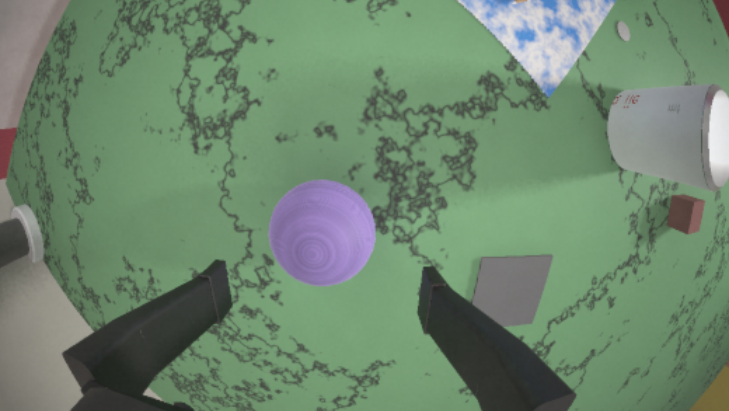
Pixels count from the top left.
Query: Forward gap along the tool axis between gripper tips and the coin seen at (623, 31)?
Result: about 76 millimeters
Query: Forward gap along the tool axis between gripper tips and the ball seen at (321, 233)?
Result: about 26 millimeters
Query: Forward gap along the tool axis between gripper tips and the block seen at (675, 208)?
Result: about 66 millimeters
